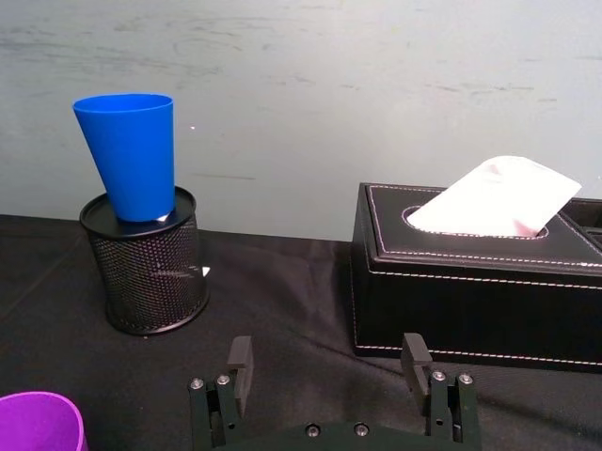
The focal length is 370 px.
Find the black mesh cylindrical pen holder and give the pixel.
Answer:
(150, 267)

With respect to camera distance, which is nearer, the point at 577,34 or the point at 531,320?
the point at 531,320

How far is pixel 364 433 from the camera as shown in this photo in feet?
0.336

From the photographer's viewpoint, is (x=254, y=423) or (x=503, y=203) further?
(x=503, y=203)

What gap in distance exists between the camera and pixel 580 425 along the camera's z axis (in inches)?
9.67

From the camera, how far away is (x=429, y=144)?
625 millimetres

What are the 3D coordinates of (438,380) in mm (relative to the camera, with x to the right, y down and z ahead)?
(49, 55, 131)

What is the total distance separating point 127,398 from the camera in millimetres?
251

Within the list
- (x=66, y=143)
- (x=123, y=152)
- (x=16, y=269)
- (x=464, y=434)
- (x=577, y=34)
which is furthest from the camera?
(x=66, y=143)

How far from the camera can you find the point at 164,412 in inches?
9.60

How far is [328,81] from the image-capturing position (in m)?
0.589

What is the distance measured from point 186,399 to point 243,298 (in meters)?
0.106

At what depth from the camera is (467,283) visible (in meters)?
0.246

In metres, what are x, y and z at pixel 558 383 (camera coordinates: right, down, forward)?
(0.192, 0.117, 0.273)

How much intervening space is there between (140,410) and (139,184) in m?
0.151

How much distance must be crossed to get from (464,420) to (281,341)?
0.645ft

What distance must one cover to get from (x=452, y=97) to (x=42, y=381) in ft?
2.023

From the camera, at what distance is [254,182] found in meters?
0.697
